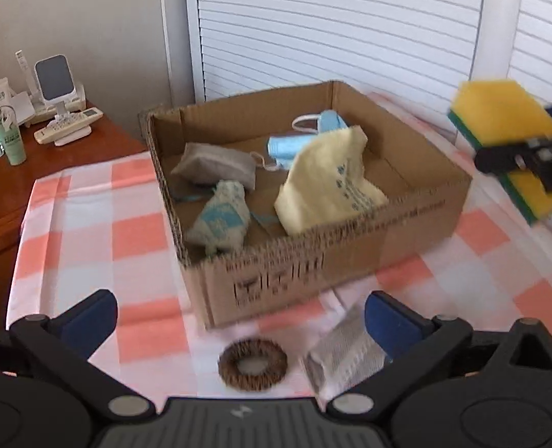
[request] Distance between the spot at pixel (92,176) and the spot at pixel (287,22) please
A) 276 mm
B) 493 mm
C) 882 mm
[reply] B
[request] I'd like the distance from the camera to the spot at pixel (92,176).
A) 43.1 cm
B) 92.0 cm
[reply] A
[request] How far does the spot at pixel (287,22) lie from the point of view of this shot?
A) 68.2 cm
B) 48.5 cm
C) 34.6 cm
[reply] A
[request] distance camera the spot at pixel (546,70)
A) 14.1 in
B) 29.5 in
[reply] A
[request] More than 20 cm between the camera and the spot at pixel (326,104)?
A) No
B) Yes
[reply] B
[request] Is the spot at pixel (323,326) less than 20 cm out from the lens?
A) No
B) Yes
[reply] A
